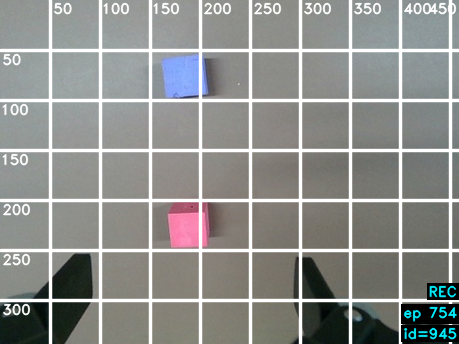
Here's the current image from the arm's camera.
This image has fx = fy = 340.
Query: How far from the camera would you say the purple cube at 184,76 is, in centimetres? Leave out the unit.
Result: 51.3
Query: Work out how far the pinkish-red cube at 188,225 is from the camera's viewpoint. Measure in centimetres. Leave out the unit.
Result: 55.1
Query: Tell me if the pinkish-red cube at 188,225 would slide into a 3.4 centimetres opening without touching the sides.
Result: no
